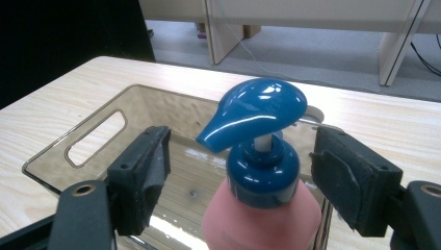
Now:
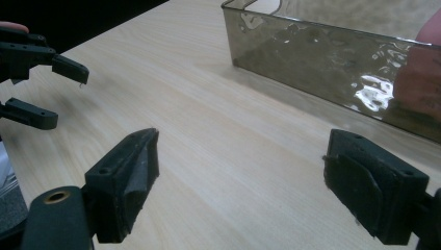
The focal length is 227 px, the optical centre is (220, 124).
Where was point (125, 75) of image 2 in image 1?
out of view
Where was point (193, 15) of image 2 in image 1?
[51, 119]
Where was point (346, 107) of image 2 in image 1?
out of view
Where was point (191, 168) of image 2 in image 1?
out of view
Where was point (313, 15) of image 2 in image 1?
[166, 125]
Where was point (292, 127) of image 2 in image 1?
out of view
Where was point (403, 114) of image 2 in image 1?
out of view
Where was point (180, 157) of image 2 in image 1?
out of view
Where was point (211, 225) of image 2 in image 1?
out of view
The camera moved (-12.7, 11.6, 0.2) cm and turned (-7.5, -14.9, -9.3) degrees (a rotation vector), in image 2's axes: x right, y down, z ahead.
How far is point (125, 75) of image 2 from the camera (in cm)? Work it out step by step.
Match in image 1: out of view, so can't triangulate
Depth ≈ 34.2 cm
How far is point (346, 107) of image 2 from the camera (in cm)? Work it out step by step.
Match in image 1: out of view, so can't triangulate
Depth ≈ 21.8 cm
